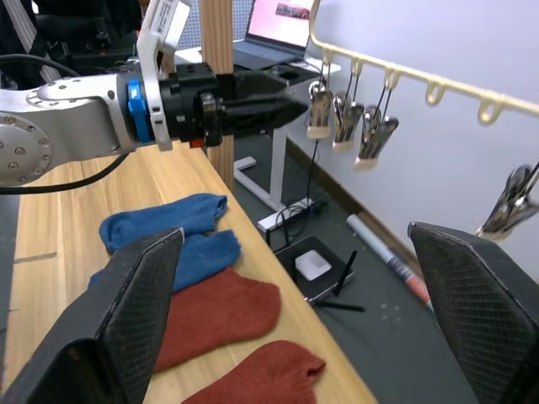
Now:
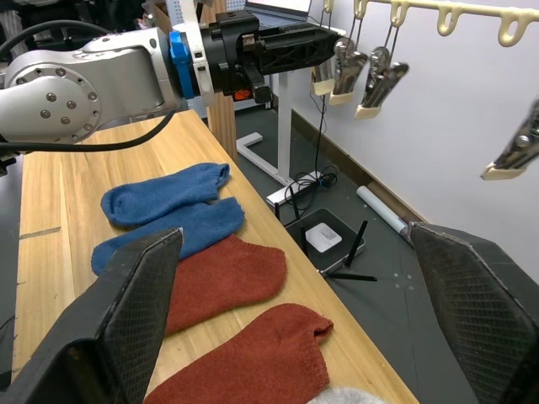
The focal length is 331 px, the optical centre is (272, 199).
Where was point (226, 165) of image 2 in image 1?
[224, 196]
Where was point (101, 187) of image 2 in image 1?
[99, 213]
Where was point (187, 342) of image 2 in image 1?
[180, 378]
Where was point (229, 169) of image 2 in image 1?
[227, 201]
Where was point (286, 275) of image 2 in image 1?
[280, 311]
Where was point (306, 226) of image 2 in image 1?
[296, 254]
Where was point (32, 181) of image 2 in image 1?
[29, 203]
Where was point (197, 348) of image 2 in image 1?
[190, 385]
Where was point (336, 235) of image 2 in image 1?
[325, 263]
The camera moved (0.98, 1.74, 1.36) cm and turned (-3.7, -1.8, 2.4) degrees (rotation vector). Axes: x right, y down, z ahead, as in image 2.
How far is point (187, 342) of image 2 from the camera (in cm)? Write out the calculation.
Match in image 1: (180, 378)
Lens distortion: small
Corrected for the turn = (180, 378) rotated by (3.7, 1.8, -2.4) degrees = (201, 353)
Disparity in x = 201 − 187 = 14 px
Pixels from centre = 201 − 272 = -71 px
Depth = (focal length × move right − pixels from centre × move ahead) ÷ disparity = (331 × 0.98 − (-71) × 1.36) ÷ 14 = (324.38 − (-96.56)) ÷ 14 = 420.94 ÷ 14 = 30.1 cm
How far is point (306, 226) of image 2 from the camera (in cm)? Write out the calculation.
Match in image 1: (296, 254)
Lens distortion: small
Corrected for the turn = (296, 254) rotated by (3.7, 1.8, -2.4) degrees = (308, 231)
Disparity in y = 231 − 226 = 5 px, too small to triangulate
Depth ≈ 114.4 cm
